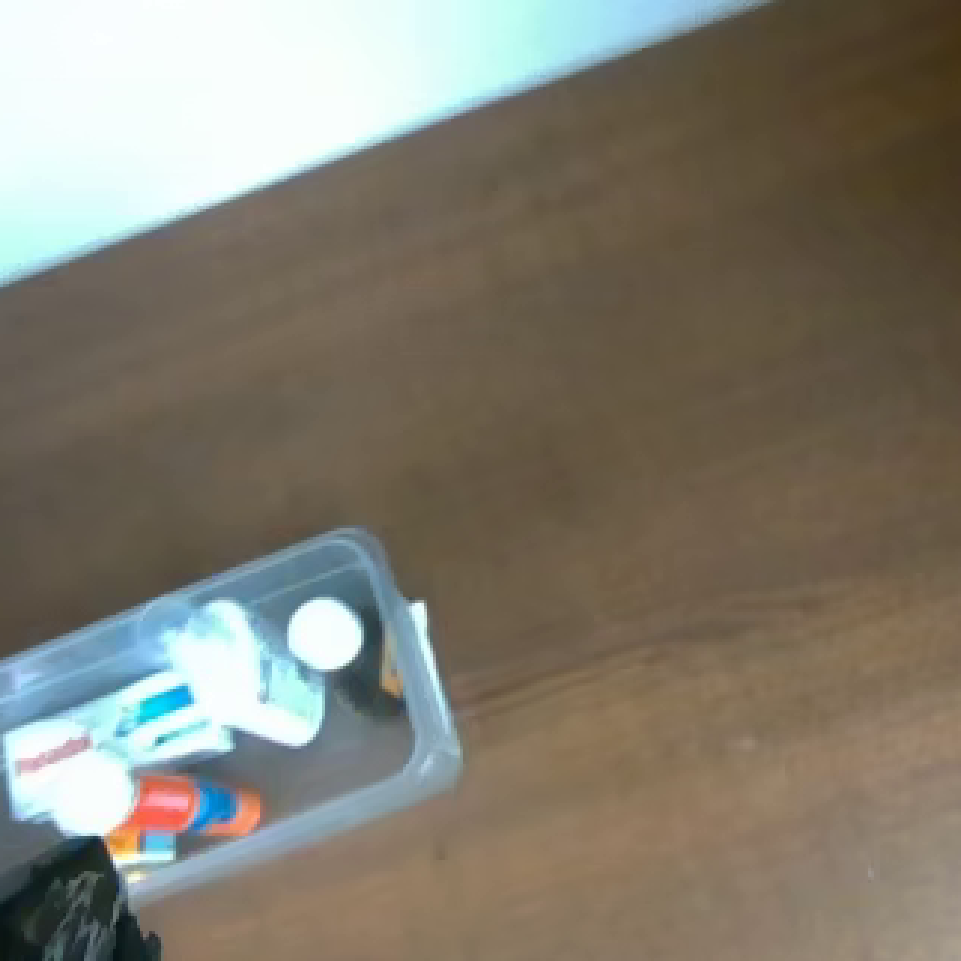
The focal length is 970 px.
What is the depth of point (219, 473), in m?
0.62
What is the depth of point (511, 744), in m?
0.54
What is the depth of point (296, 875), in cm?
53.1
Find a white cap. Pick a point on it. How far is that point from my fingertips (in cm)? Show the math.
Where the fingertips would meet: pixel (583, 889), depth ≈ 9.5 cm
White cap: pixel (94, 801), depth ≈ 41.4 cm
Forward = object depth - fingertip depth = 41.4 - 9.5 = 31.9 cm
Right of the fingertips ≈ -21.1 cm
Down from the fingertips ≈ 8.0 cm
Straight-line distance = sqrt(forward^2 + right^2 + down^2) = sqrt(31.9^2 + (-21.1)^2 + 8.0^2) = 39.1 cm
